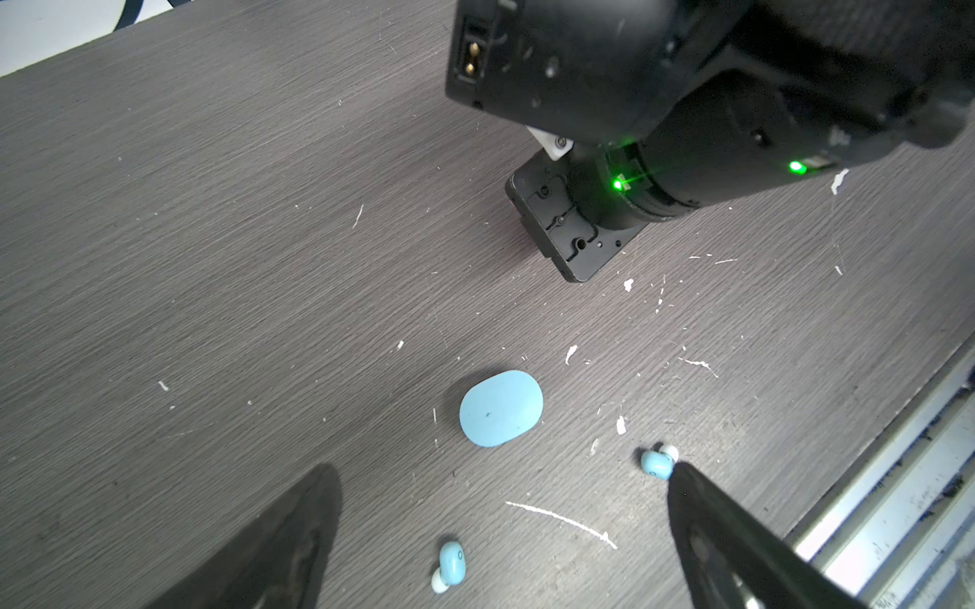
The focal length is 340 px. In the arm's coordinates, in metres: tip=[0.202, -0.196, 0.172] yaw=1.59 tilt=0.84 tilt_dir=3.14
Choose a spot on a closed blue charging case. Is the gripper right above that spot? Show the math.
Closed blue charging case: at (500, 407)
Going straight down, the gripper lands at: (493, 453)
Gap right in the image ~ 0.005 m
Gap up in the image ~ 0.028 m
Image right, in the arm's axes = (cos(yaw), sin(yaw)) = (cos(1.59), sin(1.59)) = (-0.019, 1.000)
Image up, in the arm's axes = (-sin(yaw), cos(yaw)) = (-1.000, -0.019)
Move = gap right * image right + gap up * image up = 0.005 * (-0.019, 1.000) + 0.028 * (-1.000, -0.019) = (-0.028, 0.004) m
Goal = tip + move = (0.202, -0.196) + (-0.028, 0.004) = (0.174, -0.192) m
Length of the move = sqrt((-0.028)**2 + 0.004**2) = 0.028 m
Lined up (within 0.02 m)? 0.028 >= 0.02, so no
